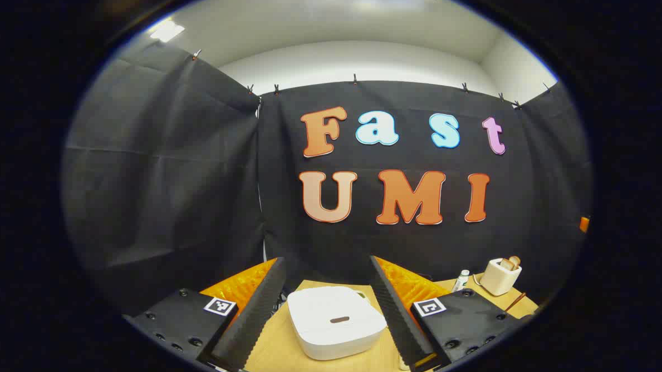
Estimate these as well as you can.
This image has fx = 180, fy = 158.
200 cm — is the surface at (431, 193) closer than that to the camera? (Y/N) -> Y
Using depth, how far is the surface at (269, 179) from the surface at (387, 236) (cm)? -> I'd say 80.2 cm.
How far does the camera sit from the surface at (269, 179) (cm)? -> The depth is 107.9 cm.
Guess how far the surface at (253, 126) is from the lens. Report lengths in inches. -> 41.1 in from the camera.
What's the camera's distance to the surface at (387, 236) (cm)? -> I'd estimate 89.7 cm.
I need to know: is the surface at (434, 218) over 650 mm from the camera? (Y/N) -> Y
